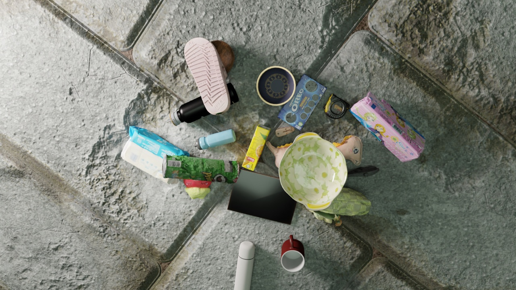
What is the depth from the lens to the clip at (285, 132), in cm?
111.7
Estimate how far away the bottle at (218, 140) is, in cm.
114.4
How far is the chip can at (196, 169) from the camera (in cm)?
110.8
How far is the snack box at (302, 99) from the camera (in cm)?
110.2
